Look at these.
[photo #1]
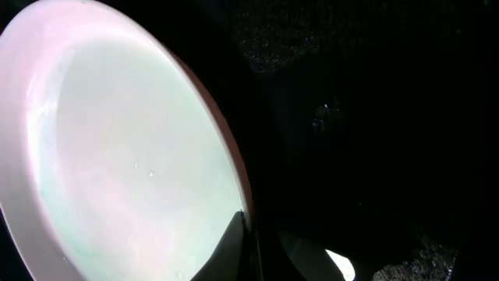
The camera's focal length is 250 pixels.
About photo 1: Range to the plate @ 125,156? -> Approximately 13.2 cm.
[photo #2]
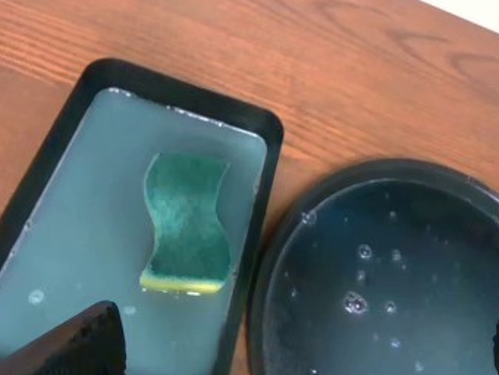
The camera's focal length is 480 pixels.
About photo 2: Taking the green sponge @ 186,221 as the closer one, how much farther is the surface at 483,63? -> The surface at 483,63 is farther by 22.6 cm.
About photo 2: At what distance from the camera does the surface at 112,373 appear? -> 9.8 cm or so.
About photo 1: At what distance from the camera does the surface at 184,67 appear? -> The surface at 184,67 sits about 10.6 cm away.
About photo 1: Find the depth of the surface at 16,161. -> Around 16.4 cm.
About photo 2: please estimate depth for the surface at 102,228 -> Roughly 41.5 cm.
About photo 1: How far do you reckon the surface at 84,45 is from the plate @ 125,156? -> Approximately 5.9 cm.
